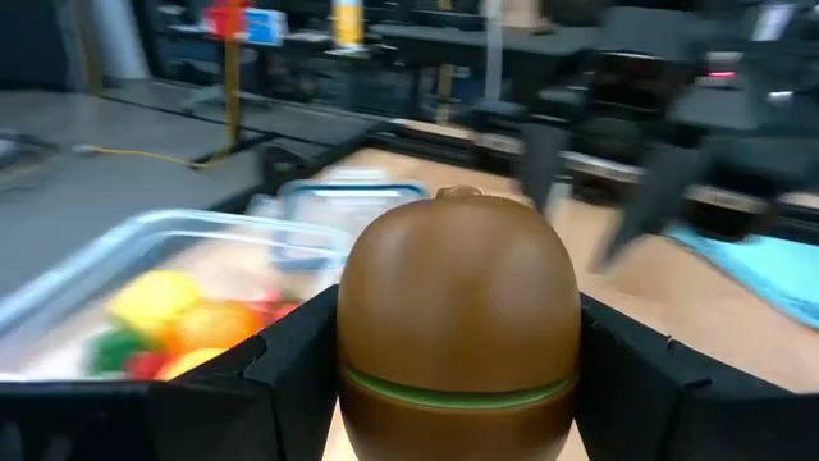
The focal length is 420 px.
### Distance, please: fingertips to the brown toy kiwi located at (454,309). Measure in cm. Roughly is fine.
Around 4 centimeters to the brown toy kiwi located at (454,309).

